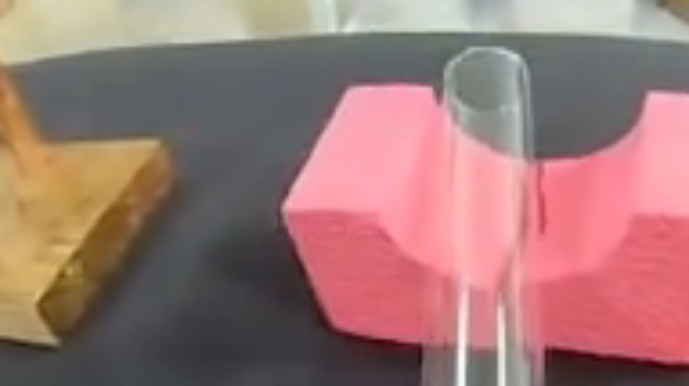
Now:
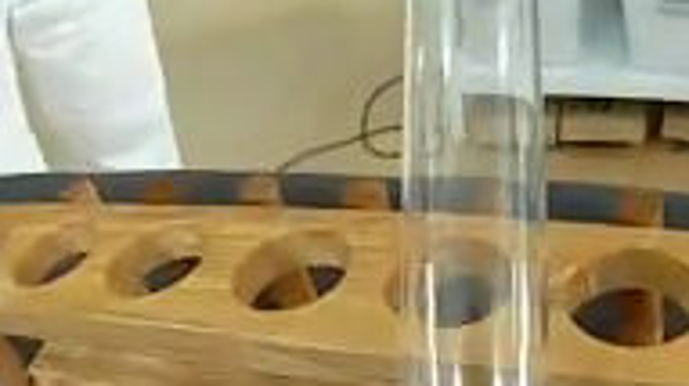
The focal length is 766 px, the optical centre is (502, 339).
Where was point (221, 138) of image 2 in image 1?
hidden
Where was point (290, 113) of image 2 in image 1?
hidden
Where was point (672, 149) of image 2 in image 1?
hidden
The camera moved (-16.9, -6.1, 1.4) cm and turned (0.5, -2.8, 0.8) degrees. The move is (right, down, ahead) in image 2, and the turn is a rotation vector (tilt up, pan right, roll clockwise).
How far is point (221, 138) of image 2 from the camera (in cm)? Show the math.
Same point in image 1: hidden, so can't triangulate
Depth ≈ 180.6 cm
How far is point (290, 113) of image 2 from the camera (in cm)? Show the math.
Same point in image 1: hidden, so can't triangulate
Depth ≈ 183.5 cm
